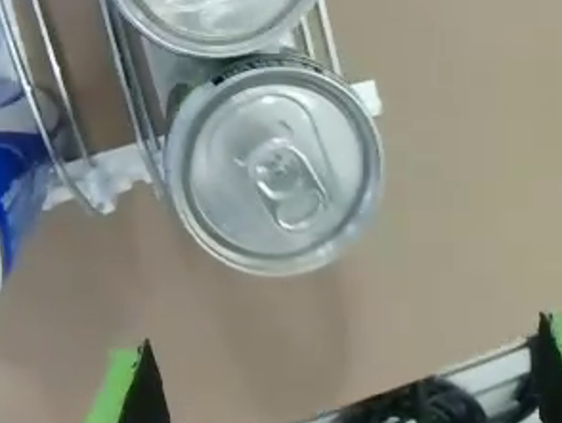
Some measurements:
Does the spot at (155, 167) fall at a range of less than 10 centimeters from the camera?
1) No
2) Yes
1
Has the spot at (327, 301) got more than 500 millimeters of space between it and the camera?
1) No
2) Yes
1
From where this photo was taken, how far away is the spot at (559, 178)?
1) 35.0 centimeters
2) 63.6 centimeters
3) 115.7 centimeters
1
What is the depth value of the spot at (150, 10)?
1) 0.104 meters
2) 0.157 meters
2
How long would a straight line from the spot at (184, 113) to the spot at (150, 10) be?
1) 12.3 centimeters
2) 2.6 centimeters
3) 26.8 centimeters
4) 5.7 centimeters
2
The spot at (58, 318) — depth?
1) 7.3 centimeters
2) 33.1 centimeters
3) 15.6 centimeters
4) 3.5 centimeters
2
